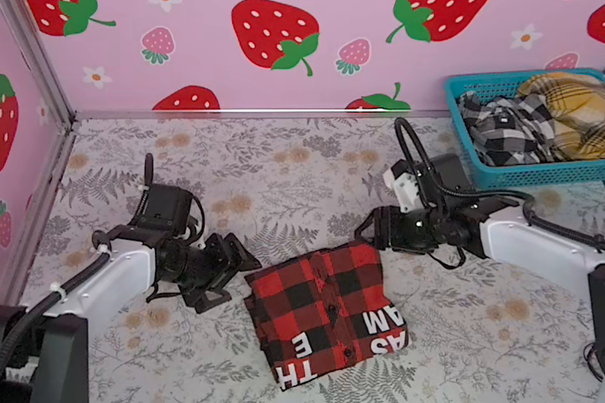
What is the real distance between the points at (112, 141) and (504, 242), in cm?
85.3
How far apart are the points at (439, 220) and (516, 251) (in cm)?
16.4
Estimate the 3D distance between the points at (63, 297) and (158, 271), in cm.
16.5
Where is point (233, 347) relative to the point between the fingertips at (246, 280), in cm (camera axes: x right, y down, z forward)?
-2.2, 11.1, 0.8
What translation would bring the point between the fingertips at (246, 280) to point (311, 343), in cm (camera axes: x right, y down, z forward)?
10.6, 8.7, -4.8
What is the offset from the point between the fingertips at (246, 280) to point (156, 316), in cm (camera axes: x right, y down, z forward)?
-15.6, 6.8, 3.7
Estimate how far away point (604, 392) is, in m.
0.567
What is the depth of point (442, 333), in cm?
91.7
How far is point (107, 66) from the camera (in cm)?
117.7
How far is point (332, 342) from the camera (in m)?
0.850
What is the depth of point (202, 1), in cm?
106.3
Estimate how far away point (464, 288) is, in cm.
97.2
